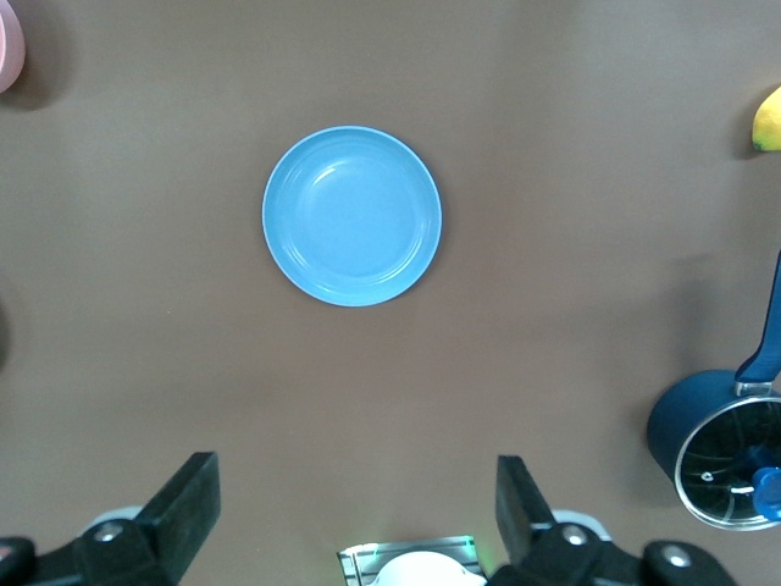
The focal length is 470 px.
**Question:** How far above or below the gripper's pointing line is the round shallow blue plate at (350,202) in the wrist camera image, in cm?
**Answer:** up: 12.1cm

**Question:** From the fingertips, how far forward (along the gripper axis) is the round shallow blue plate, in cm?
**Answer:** 39.1cm

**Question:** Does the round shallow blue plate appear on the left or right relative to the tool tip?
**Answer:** left

